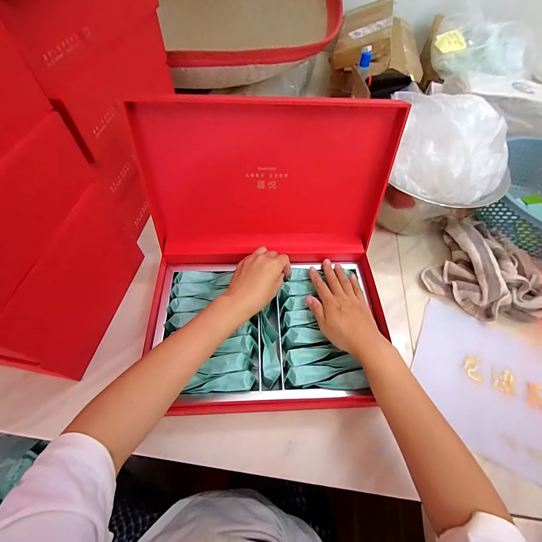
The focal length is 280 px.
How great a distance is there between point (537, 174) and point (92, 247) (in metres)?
0.981

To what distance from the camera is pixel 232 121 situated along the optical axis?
0.442 m

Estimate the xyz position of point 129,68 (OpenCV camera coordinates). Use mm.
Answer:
(-237, -340, 467)

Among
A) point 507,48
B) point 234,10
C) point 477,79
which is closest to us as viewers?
point 477,79

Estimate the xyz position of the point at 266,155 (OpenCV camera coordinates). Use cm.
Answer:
(-0.7, -19.8, 47.6)

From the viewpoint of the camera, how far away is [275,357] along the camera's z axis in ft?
1.326

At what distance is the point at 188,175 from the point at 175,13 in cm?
86.6

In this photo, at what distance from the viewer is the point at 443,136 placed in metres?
0.477

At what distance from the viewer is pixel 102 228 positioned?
1.454ft

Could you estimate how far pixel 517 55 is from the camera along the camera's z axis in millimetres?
784

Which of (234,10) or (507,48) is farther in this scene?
(234,10)

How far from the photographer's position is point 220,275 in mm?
479

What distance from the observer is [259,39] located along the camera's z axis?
1.042 m

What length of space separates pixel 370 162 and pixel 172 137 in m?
0.306

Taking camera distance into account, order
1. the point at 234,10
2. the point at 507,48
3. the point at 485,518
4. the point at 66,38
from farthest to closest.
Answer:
1. the point at 234,10
2. the point at 507,48
3. the point at 66,38
4. the point at 485,518

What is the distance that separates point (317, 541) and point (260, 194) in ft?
1.843

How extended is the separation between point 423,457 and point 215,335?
0.870 feet

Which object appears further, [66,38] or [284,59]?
[284,59]

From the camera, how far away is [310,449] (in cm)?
39.8

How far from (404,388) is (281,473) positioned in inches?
8.18

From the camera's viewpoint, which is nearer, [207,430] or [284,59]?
[207,430]

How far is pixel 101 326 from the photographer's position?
462 millimetres

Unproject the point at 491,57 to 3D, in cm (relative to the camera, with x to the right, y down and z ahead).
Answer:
(62.0, -59.9, 78.0)
